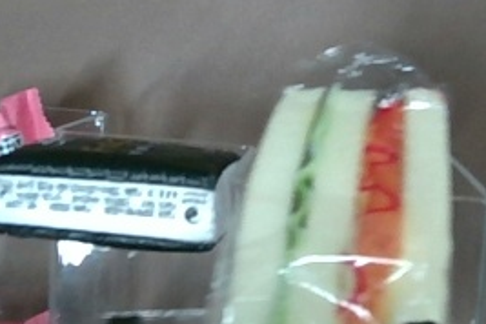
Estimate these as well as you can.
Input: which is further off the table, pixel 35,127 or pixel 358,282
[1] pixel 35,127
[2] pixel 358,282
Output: [2] pixel 358,282
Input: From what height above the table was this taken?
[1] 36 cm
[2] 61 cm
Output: [1] 36 cm
